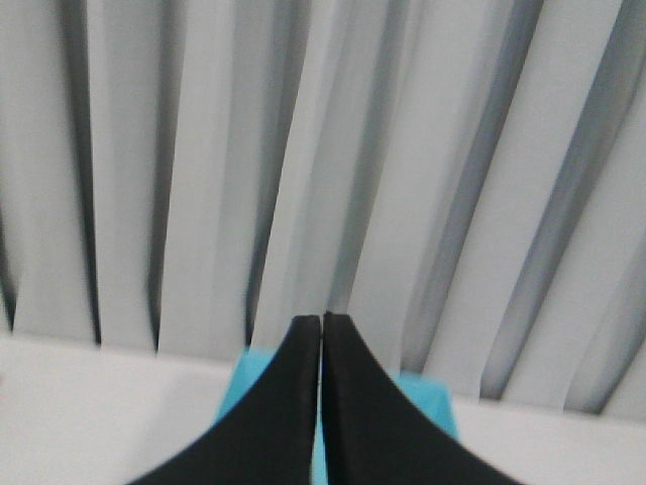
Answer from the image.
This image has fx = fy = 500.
Which is farther from the spot the photo was taken from, the spot at (x=406, y=103) or the spot at (x=292, y=456)?
(A) the spot at (x=292, y=456)
(B) the spot at (x=406, y=103)
B
How far apart are the spot at (x=406, y=103) and the spot at (x=577, y=433) in real space, point to point?
(A) 49.8 cm
(B) 18.5 cm
(C) 30.4 cm
(D) 11.3 cm
A
The spot at (x=141, y=66) and the spot at (x=577, y=433): which is further from the camera?
(A) the spot at (x=141, y=66)
(B) the spot at (x=577, y=433)
B
